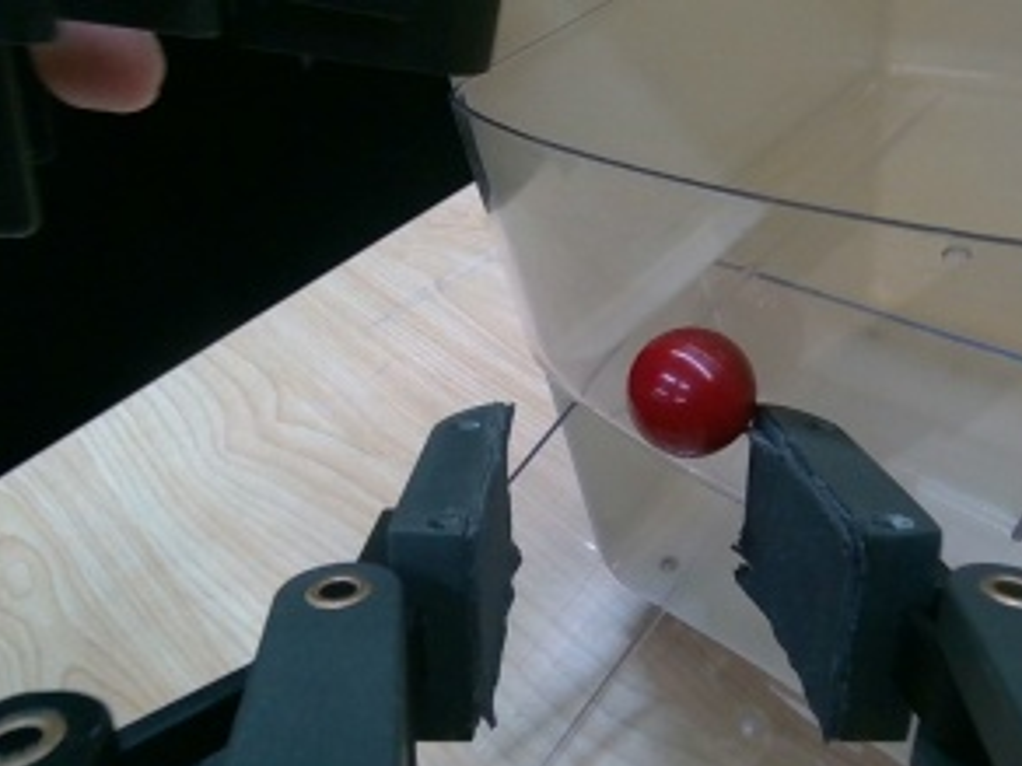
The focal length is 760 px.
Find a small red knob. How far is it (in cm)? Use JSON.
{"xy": [694, 389], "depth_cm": 9.6}
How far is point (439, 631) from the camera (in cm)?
7.4
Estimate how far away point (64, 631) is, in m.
0.28
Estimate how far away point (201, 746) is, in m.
0.06
